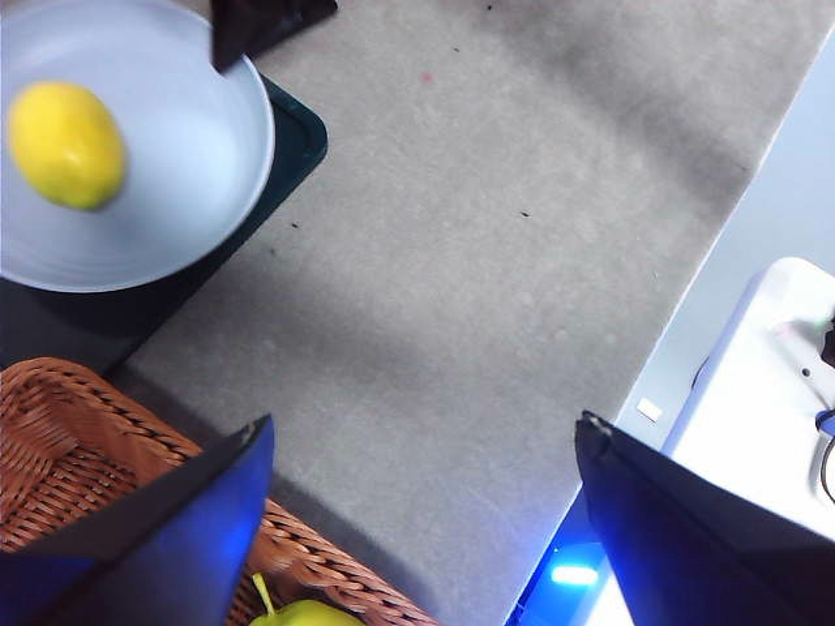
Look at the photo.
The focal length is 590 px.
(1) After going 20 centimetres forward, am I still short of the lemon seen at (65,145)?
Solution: yes
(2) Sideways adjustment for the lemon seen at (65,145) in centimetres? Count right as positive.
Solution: -20.7
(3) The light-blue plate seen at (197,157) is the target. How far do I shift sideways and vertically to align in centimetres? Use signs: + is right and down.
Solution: -16.0, -2.9
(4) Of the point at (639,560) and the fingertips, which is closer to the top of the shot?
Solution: the fingertips
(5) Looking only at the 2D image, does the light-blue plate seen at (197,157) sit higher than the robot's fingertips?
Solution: yes
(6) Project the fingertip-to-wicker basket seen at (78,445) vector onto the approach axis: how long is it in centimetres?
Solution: 18.3
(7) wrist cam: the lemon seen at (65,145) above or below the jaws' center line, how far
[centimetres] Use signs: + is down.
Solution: -4.3
